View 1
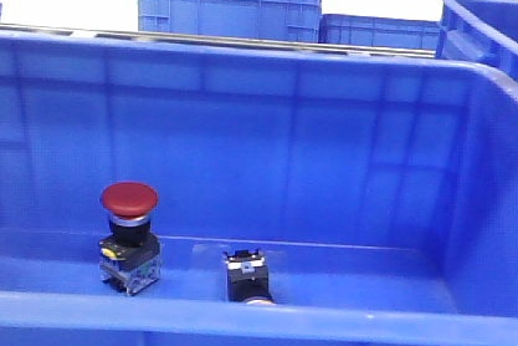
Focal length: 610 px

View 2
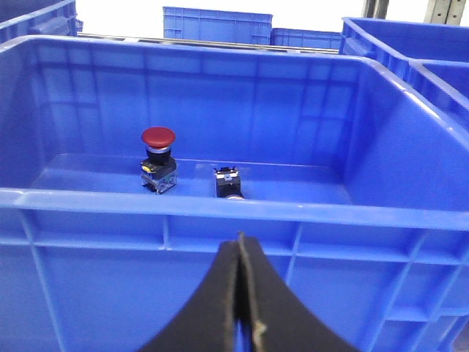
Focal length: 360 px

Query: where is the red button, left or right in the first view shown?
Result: left
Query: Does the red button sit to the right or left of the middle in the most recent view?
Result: left
